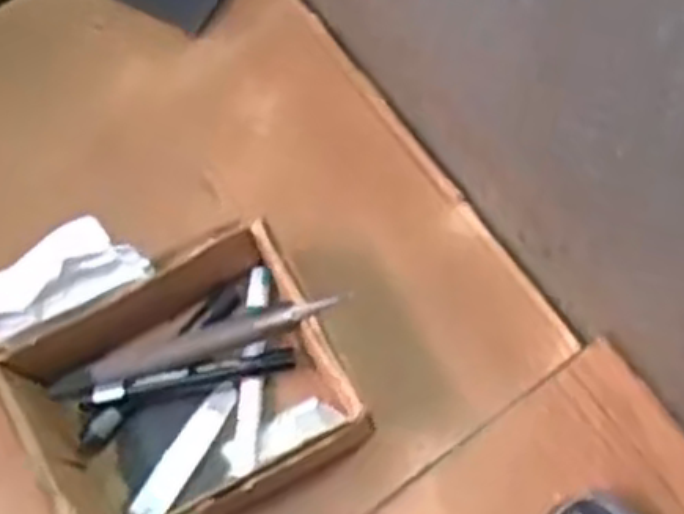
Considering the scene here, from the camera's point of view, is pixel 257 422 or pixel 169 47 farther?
pixel 169 47

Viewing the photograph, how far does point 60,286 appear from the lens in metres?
0.647

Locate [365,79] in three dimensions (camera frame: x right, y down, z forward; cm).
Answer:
(1.8, -13.2, 79.7)

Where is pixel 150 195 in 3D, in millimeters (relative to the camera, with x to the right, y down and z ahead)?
(-138, -44, 772)

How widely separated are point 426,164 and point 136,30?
0.786 ft

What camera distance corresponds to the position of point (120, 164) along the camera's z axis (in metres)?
0.775

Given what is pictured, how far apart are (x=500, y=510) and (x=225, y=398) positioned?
7.91 inches

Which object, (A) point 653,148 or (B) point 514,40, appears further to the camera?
(B) point 514,40

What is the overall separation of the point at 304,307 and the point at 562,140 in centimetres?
18.9

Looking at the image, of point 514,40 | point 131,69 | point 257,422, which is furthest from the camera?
point 131,69

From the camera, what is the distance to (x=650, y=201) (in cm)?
52.5

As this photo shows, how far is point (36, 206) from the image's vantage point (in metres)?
0.767

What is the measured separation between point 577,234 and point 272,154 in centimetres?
24.7

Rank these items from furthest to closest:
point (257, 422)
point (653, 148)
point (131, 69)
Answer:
point (131, 69) > point (257, 422) > point (653, 148)

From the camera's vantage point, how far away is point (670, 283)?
569mm

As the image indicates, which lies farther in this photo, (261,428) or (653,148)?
(261,428)

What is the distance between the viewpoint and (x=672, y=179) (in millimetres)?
495

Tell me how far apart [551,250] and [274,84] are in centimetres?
24.1

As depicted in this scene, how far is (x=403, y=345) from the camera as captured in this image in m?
0.755

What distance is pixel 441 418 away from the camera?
737mm

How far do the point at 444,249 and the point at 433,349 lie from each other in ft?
0.243

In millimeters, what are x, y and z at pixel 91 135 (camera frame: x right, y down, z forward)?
(-180, -87, 776)

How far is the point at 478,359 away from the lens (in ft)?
2.467
